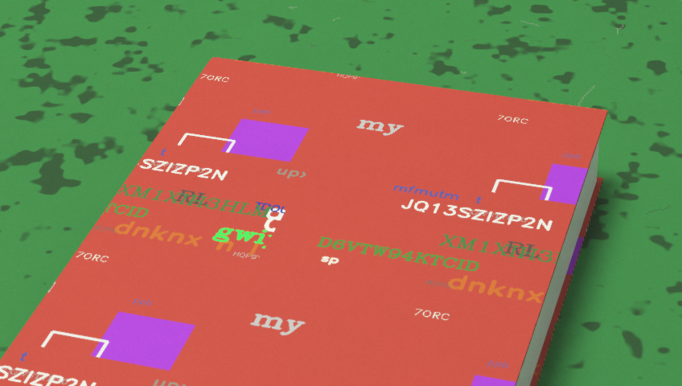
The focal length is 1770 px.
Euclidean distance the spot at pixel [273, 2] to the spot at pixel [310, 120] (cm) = 11.5
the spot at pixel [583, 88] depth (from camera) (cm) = 55.0
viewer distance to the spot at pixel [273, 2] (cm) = 60.0
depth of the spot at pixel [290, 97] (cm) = 50.5
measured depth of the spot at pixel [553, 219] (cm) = 45.4
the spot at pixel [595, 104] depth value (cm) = 54.2
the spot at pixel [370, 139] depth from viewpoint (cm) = 48.7
